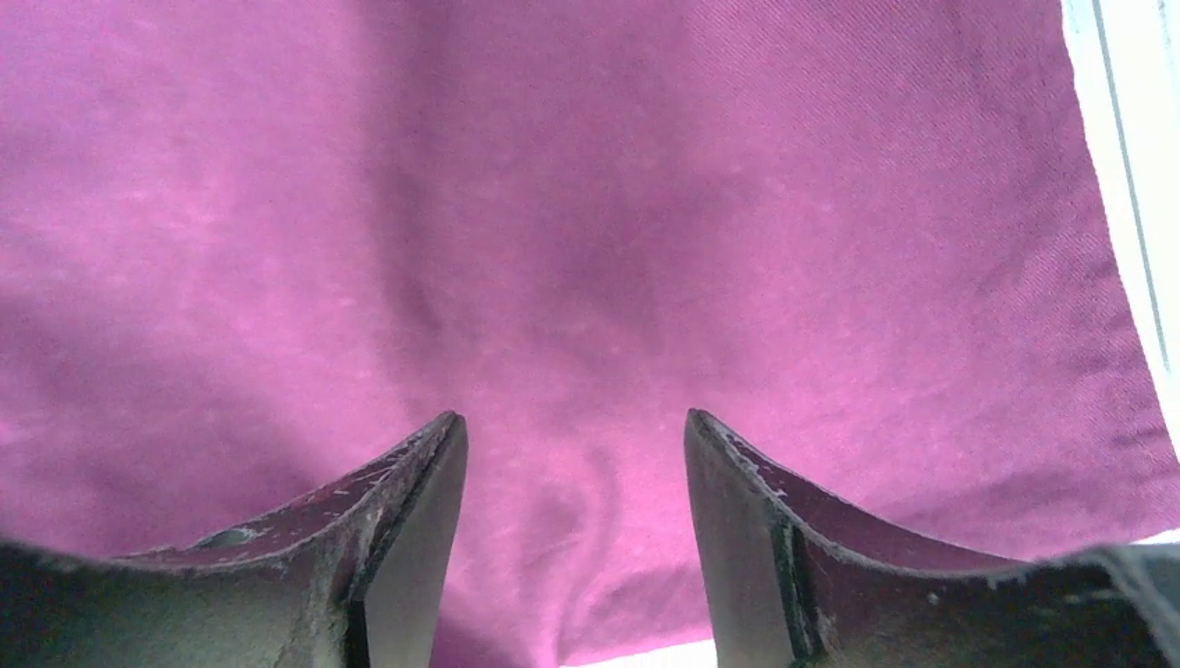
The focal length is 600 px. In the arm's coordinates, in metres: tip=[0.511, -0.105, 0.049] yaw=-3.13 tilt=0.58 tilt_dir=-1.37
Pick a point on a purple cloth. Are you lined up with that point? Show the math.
Purple cloth: pixel (567, 219)
Going straight down, the gripper lands at: (587, 383)
Offset right in the picture ≈ -0.005 m
Offset up in the picture ≈ 0.046 m
Picture right, in the arm's axes = (cos(yaw), sin(yaw)) = (cos(-3.13), sin(-3.13)) = (-1.000, -0.012)
Picture up, in the arm's axes = (-sin(yaw), cos(yaw)) = (0.012, -1.000)
Move = offset right × picture right + offset up × picture up = -0.005 × (-1.000, -0.012) + 0.046 × (0.012, -1.000) = (0.006, -0.046) m
New position = tip + move = (0.511, -0.105) + (0.006, -0.046) = (0.517, -0.151) m
Distance to move = √(0.006² + (-0.046)²) = 0.046 m
Lined up (within 0.02 m)? 0.046 ≥ 0.02, so no
